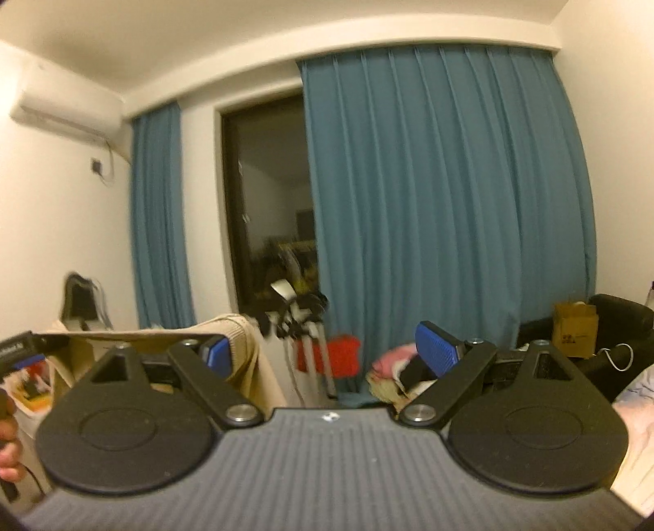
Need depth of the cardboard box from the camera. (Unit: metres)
1.22m

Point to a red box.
(339, 355)

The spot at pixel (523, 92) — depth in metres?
1.40m

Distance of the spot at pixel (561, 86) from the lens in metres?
1.34m

